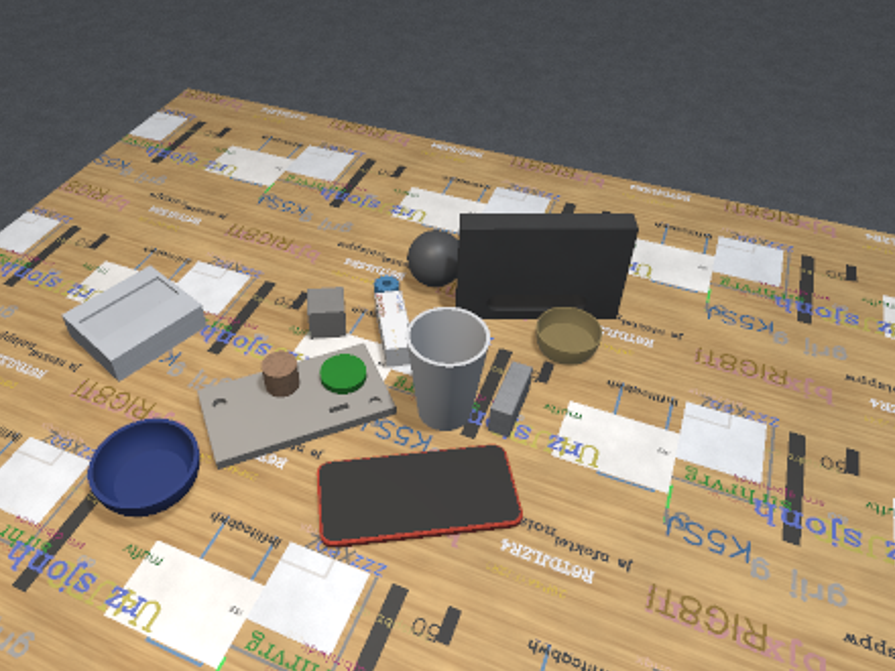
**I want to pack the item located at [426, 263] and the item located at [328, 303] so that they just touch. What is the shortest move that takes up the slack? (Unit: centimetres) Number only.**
7

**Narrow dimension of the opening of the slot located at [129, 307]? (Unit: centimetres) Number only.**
4

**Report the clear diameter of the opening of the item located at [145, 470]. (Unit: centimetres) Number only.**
8

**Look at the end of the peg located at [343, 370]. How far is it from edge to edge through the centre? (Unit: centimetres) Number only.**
4

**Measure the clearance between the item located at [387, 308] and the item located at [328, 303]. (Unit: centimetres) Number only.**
3

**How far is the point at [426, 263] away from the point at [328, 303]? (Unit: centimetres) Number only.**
10

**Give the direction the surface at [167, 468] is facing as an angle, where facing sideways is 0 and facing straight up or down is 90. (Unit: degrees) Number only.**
90

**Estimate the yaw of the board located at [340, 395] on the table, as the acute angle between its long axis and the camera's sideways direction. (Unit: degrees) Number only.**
24

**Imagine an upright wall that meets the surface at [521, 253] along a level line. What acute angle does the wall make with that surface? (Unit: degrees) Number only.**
0

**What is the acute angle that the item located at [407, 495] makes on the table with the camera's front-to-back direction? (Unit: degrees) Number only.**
79

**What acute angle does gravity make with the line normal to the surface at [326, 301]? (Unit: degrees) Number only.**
2

